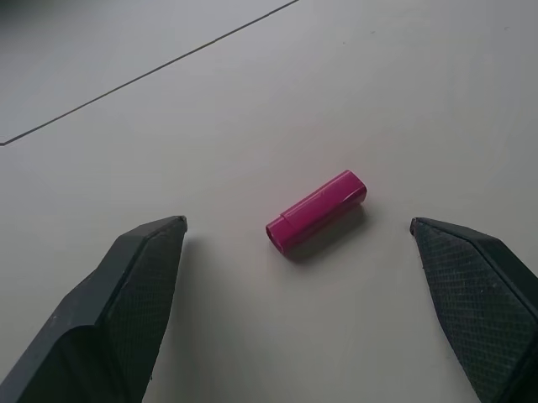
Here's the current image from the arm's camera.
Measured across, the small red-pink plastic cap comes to 0.4 in.
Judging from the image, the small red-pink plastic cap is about 1.3 in long.
